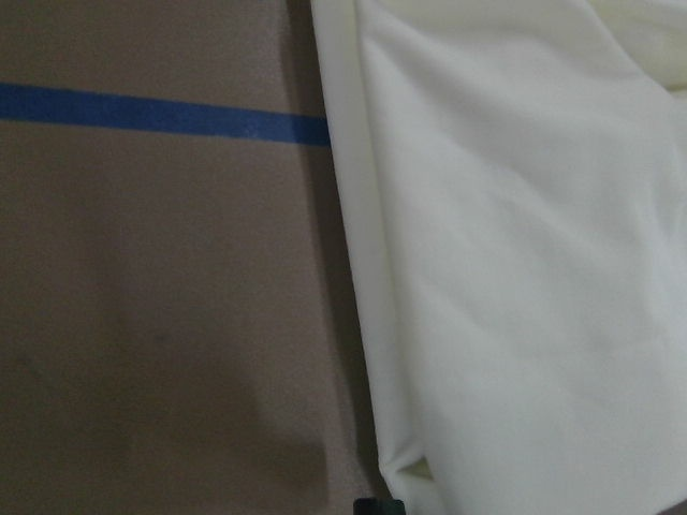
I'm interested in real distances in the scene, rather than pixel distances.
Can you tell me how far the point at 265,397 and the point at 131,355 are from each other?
0.141 feet

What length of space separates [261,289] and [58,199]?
6.3 cm

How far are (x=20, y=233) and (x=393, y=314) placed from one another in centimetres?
11.6

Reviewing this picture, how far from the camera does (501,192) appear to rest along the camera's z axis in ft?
0.654

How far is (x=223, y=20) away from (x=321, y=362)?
11.8 centimetres

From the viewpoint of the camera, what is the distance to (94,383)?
141 millimetres

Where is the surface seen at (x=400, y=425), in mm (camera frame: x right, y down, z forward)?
(20, 57, 172)

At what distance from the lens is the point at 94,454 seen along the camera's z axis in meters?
0.139

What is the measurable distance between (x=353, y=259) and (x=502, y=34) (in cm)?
12.0

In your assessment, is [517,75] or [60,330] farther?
[517,75]

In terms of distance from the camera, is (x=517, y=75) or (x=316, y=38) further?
(x=517, y=75)

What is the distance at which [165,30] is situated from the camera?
15.5 centimetres

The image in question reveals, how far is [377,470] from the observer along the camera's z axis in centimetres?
17.6

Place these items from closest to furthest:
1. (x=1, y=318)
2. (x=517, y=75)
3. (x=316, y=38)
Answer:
(x=1, y=318)
(x=316, y=38)
(x=517, y=75)

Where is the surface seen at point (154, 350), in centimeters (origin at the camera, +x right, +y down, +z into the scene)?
(-5.6, 2.7, 14.8)

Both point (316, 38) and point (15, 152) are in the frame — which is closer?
point (15, 152)

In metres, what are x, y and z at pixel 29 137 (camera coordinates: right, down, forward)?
(-0.087, -0.034, 0.137)

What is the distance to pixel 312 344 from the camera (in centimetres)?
16.8

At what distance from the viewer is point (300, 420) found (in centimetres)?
16.5

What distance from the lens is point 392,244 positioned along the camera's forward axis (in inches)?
6.95

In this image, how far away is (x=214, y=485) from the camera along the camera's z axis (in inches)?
5.97

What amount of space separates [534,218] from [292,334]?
0.364 feet

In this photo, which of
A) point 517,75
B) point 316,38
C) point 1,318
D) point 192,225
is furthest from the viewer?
point 517,75
